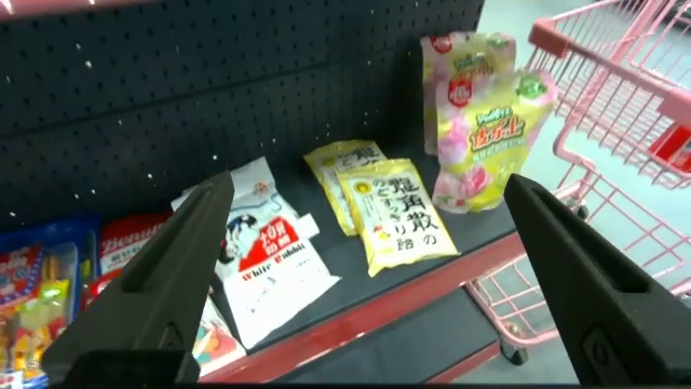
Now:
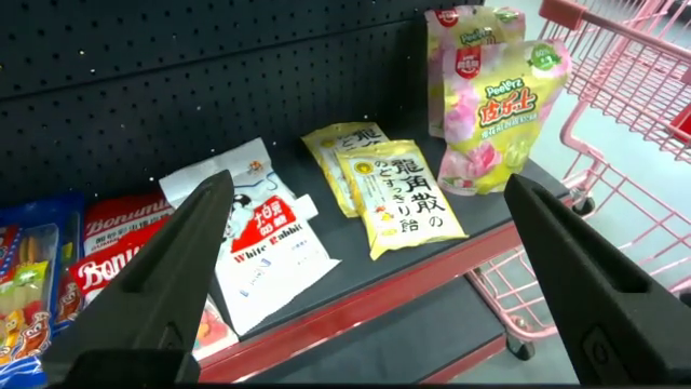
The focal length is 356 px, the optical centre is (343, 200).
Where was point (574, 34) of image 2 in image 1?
[561, 60]
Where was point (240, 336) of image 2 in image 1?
[247, 350]
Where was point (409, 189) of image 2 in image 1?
[405, 208]
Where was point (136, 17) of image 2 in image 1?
[150, 54]
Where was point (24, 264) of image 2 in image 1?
[46, 282]
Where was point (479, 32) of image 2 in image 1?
[472, 58]
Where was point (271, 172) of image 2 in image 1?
[275, 193]
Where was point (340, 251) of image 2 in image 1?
[340, 267]
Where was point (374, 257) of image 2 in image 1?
[371, 274]
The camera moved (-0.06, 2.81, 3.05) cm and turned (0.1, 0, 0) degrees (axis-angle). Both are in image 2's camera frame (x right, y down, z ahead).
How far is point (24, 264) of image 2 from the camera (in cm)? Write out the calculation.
In image 1: (46, 282)
Lens distortion: small
With the camera's turn undone = (46, 282) rotated by (-0.1, 0, 0) degrees = (46, 283)
Parallax in x = 46 - 24 = 22 px
Pixels from centre = 46 - 343 = -297 px
Depth = (focal length * move right - pixels from centre * move ahead) / parallax = (356 * (-0.06) - (-297) * 3.05) / 22 = (-21.36 - (-905.85)) / 22 = 884.49 / 22 = 40.2 cm
